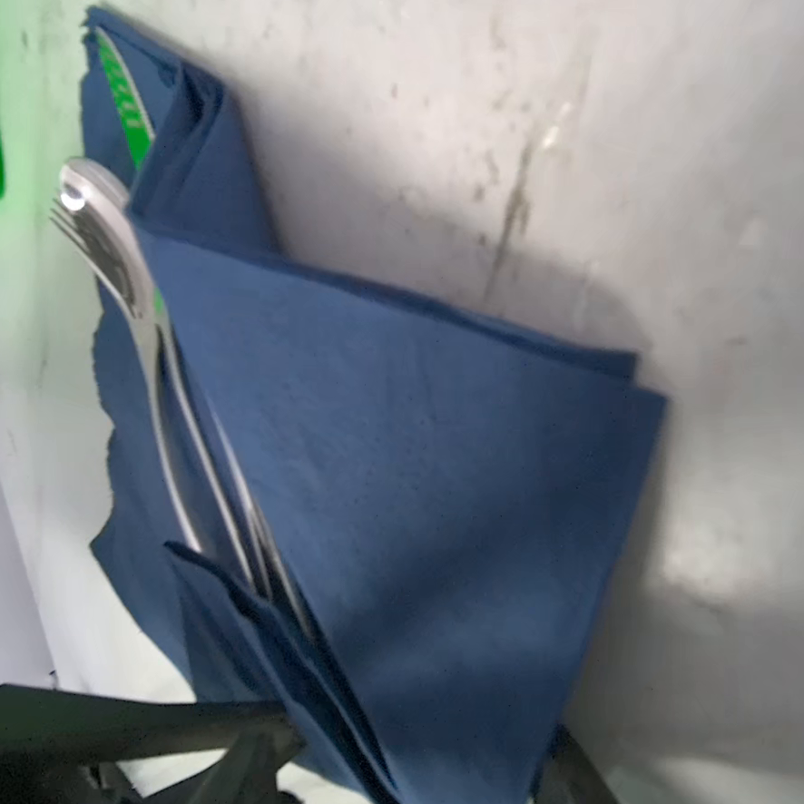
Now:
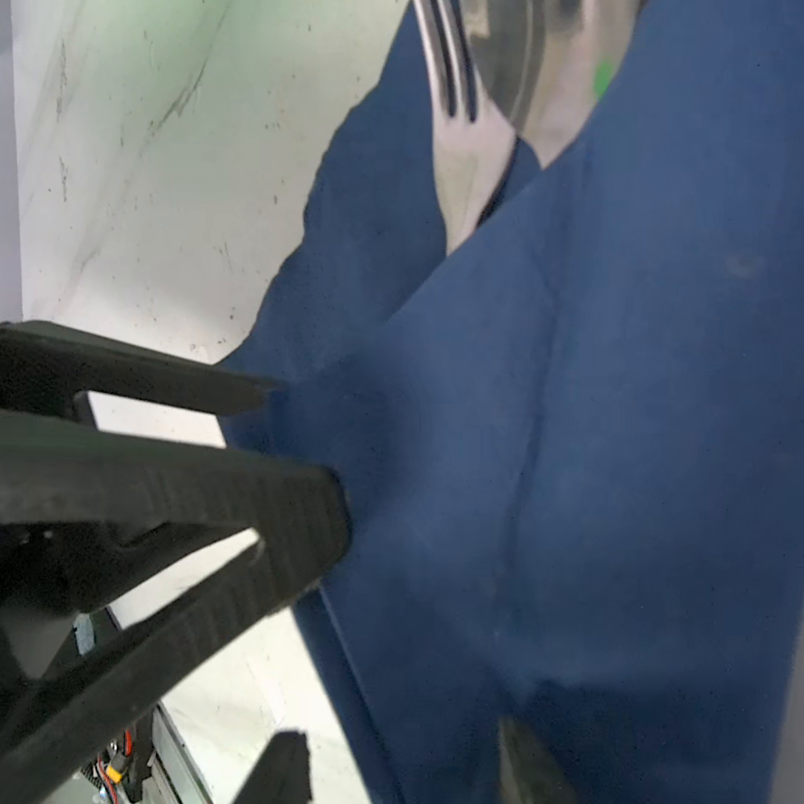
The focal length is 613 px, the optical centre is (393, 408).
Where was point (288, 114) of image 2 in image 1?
[87, 348]
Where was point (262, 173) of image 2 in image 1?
[90, 391]
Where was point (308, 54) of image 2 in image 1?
[81, 307]
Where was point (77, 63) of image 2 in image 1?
out of view
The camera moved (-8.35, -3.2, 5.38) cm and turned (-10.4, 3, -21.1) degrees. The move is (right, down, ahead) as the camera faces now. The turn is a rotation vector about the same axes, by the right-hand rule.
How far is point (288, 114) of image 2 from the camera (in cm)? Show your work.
Same point in image 1: (87, 348)
Lens distortion: small, but non-square pixels can throw off triangulation
Depth ≈ 18.1 cm
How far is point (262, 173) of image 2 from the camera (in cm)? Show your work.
Same point in image 1: (90, 391)
Lens distortion: small, but non-square pixels can throw off triangulation
Depth ≈ 19.5 cm
